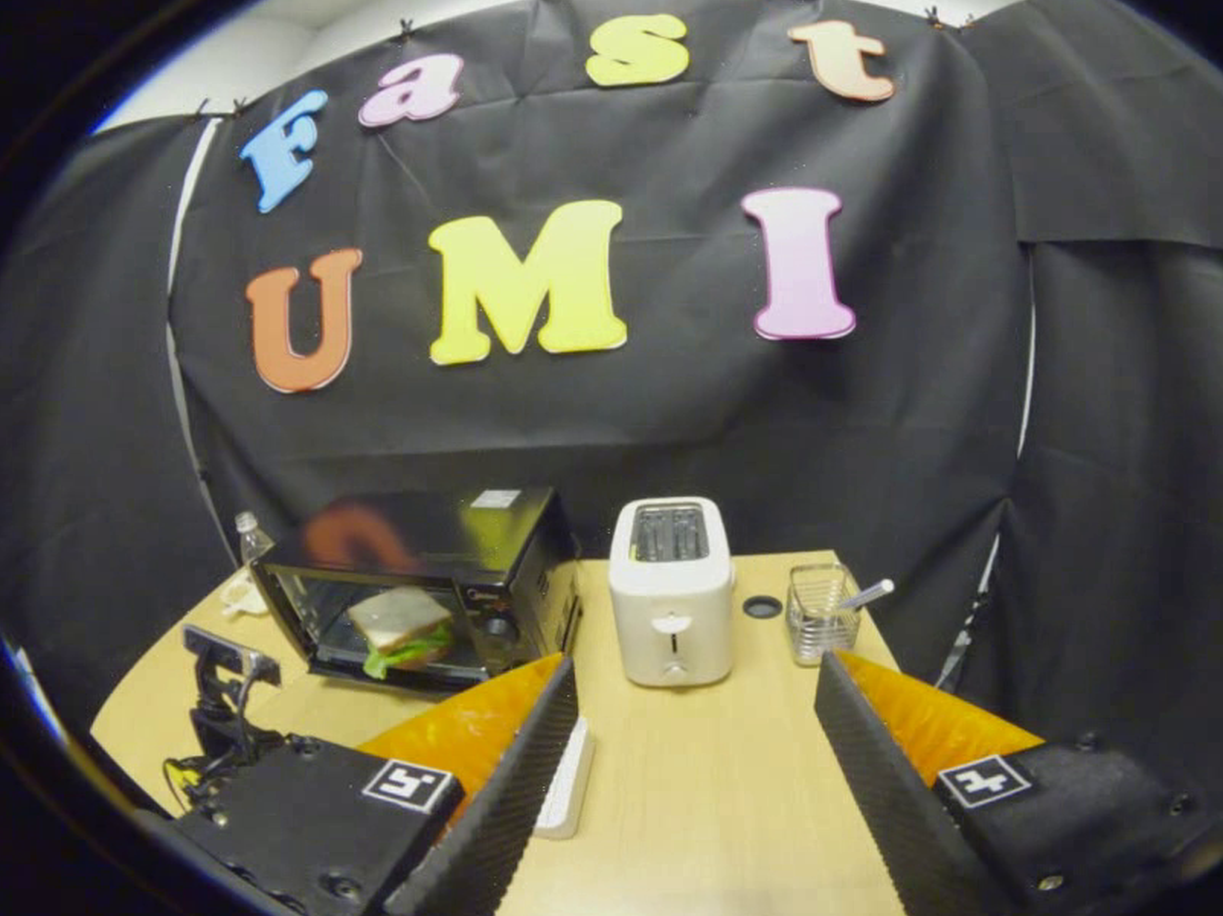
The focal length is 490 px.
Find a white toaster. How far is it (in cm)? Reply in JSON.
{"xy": [667, 543], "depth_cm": 50.3}
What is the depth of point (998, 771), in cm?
6.0
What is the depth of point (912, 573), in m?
0.86
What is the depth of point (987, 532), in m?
0.83
